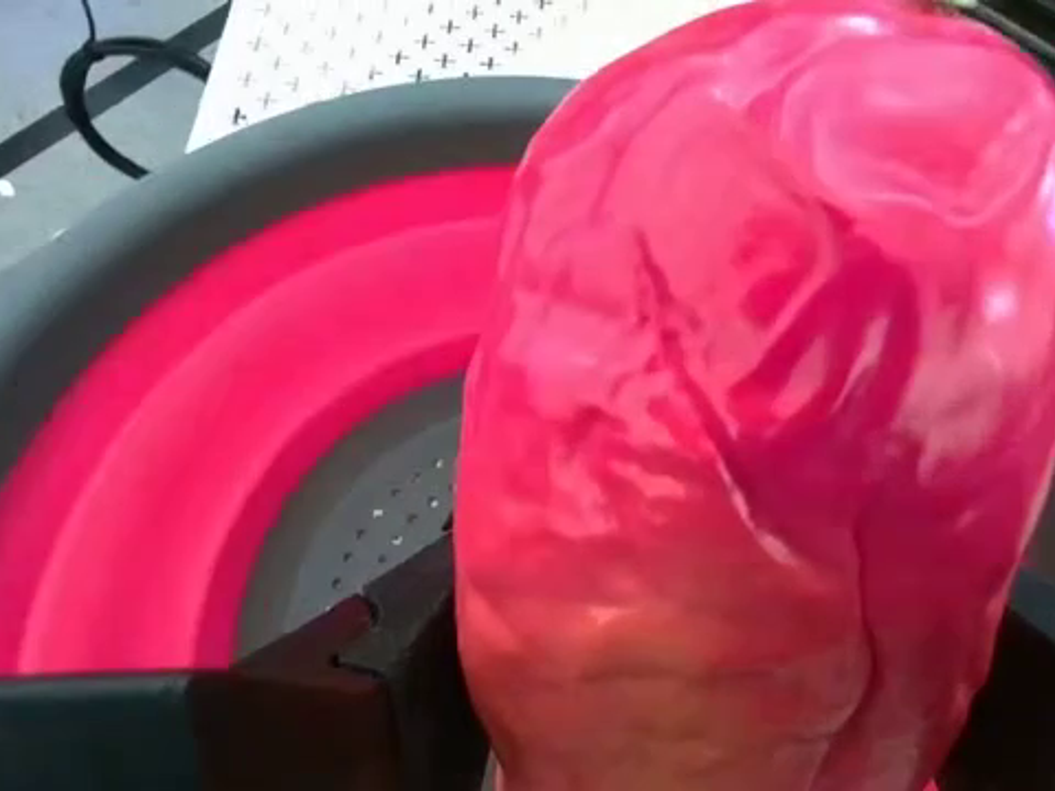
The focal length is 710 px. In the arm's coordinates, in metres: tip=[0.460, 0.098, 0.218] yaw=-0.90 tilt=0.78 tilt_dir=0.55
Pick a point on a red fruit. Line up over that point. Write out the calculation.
Red fruit: at (779, 376)
Going straight down, the gripper lands at: (687, 526)
Gap right in the image: about -0.003 m
Gap up in the image: about -0.001 m
Image right, in the arm's axes = (cos(yaw), sin(yaw)) = (cos(-0.90), sin(-0.90)) = (0.622, -0.783)
Image up, in the arm's axes = (-sin(yaw), cos(yaw)) = (0.783, 0.622)
Move = gap right * image right + gap up * image up = -0.003 * (0.622, -0.783) + (-0.001) * (0.783, 0.622) = (-0.003, 0.002) m
Goal = tip + move = (0.460, 0.098) + (-0.003, 0.002) = (0.457, 0.100) m
Distance to move = sqrt((-0.003)^2 + 0.002^2) = 0.004 m
Lined up before the move (within 0.02 m)? 0.004 < 0.02, so yes
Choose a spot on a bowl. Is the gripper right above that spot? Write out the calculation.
Bowl: at (174, 418)
Going straight down, the gripper lands at: (687, 526)
Gap right in the image: about -0.096 m
Gap up in the image: about 0.026 m
Image right, in the arm's axes = (cos(yaw), sin(yaw)) = (cos(-0.90), sin(-0.90)) = (0.622, -0.783)
Image up, in the arm's axes = (-sin(yaw), cos(yaw)) = (0.783, 0.622)
Move = gap right * image right + gap up * image up = -0.096 * (0.622, -0.783) + 0.026 * (0.783, 0.622) = (-0.039, 0.091) m
Goal = tip + move = (0.460, 0.098) + (-0.039, 0.091) = (0.421, 0.189) m
Distance to move = sqrt((-0.039)^2 + 0.091^2) = 0.099 m
Lined up (within 0.02 m)? 0.099 >= 0.02, so no
